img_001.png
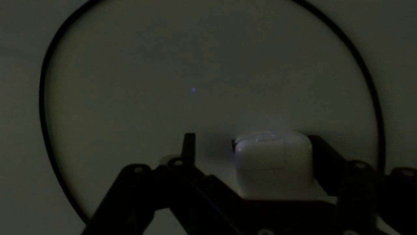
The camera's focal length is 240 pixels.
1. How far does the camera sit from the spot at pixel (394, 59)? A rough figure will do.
156mm or so.
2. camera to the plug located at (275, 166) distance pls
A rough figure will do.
Looks like 140mm.
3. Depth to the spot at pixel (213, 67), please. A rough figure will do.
The depth is 163mm.
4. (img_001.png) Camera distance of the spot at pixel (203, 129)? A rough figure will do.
It's 168mm away.
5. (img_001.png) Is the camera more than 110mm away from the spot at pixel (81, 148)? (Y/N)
Y
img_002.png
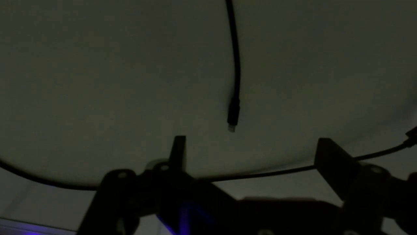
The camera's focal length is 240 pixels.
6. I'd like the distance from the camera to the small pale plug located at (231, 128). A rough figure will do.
About 186mm from the camera.
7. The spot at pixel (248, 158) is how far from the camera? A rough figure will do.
Around 207mm.
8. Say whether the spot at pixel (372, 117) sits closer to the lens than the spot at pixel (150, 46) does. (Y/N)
N
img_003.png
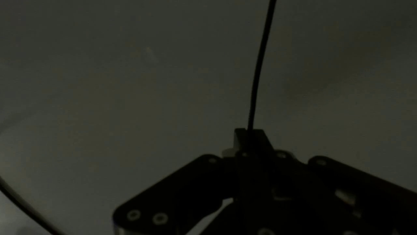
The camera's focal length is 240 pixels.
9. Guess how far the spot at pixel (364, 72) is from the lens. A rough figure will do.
176mm, roughly.
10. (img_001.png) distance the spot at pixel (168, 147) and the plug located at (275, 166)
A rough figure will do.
Around 75mm, point to point.
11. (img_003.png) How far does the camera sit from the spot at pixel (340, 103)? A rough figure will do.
The camera is 188mm from the spot at pixel (340, 103).
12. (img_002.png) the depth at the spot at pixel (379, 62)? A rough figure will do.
167mm from the camera.
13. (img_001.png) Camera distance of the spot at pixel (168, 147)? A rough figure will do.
171mm or so.
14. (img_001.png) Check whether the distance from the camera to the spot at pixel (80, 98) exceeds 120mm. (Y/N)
Y
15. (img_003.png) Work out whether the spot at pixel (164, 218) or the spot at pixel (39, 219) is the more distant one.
My answer is the spot at pixel (39, 219).
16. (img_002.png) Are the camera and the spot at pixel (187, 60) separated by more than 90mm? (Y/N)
Y
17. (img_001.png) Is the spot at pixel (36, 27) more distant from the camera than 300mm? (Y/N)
N
